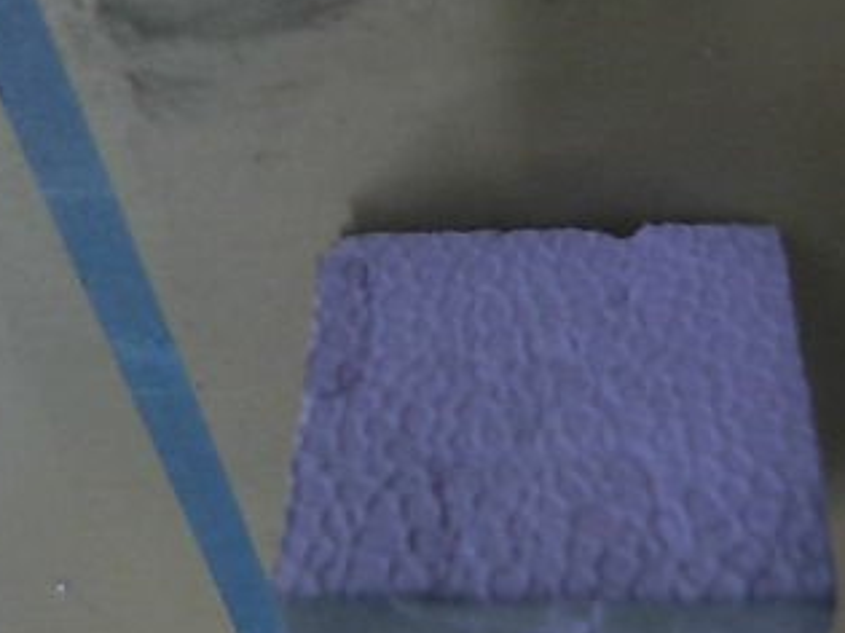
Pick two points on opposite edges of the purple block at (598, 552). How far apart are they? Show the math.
Actual span ≈ 5.6 cm
Edges: (280, 552), (830, 552)
Apparent span = 830 - 280 = 550 px
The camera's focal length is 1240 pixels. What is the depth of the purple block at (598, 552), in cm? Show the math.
Depth = focal length · actual span / apparent span = 1240 · 5.6 / 550 = 12.6 cm
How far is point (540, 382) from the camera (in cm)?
14.4
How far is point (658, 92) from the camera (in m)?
0.149
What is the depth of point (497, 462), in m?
0.136
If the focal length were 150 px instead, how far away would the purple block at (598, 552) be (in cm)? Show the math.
Depth = focal length · actual span / apparent span = 150 · 5.6 / 550 = 1.5 cm
